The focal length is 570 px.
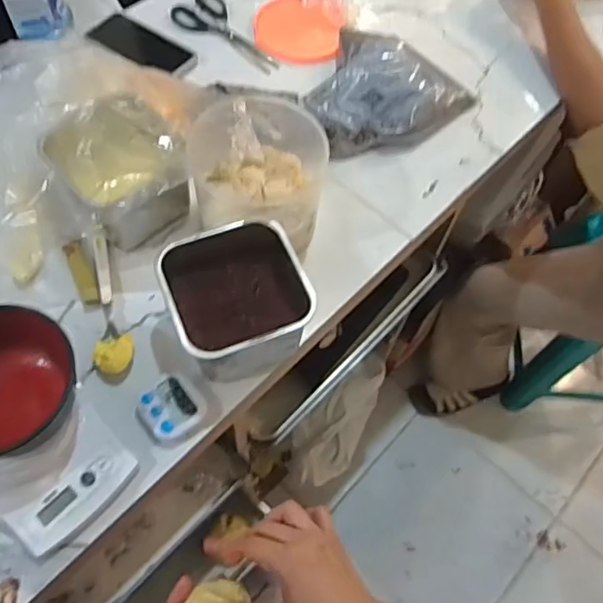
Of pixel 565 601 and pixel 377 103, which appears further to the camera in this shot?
pixel 565 601

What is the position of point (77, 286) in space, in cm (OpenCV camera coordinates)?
(-25.9, -1.7, 66.0)

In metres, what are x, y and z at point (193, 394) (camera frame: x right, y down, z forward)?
(-0.114, 0.098, 0.602)

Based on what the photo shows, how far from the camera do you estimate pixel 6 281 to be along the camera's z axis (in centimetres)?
65.1

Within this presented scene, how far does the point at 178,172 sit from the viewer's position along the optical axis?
623 mm

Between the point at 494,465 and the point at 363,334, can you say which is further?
the point at 494,465

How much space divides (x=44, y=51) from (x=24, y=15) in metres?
1.491

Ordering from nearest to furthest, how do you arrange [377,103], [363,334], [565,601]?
1. [377,103]
2. [363,334]
3. [565,601]

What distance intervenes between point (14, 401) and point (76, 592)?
28.4 cm

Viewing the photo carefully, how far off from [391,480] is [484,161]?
2.880ft

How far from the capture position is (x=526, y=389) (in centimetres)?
147.4

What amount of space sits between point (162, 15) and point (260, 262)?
1.667 feet

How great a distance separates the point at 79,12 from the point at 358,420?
2223 millimetres

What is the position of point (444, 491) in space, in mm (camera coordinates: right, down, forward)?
(355, 471, 1417)

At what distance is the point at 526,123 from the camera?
32.75 inches

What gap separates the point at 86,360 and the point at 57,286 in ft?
0.358

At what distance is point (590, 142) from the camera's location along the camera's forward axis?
2.810ft

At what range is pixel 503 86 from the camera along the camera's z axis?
0.877 meters

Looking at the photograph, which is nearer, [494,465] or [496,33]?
[496,33]

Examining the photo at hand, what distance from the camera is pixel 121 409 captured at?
1.981 feet

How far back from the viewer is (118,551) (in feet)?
2.319

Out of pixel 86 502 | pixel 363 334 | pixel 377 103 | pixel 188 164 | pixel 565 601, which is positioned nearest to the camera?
pixel 86 502

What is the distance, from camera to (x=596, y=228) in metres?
1.234
